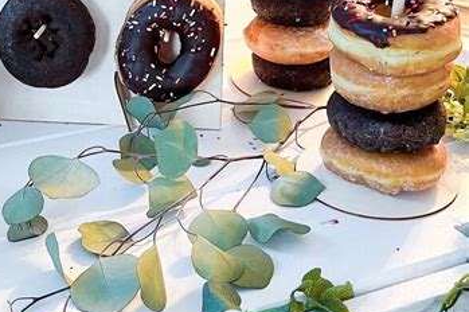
Question: what is distance between the glazed donut seen at (383, 166) and the donut stand base seen at (367, 195)
Report lengths in m. Leave out the unit.
Answer: 0.026

Question: narrower than 0.24 meters, the donut stand base seen at (367, 195)? Reply YES or NO.
Answer: YES

Question: the depth at the glazed donut seen at (383, 166), in m? Leave out the unit.
Answer: 0.937

Question: What would a ruler say the glazed donut seen at (383, 166) is, lengthwise, in m? Leave out the unit.
Answer: 0.089

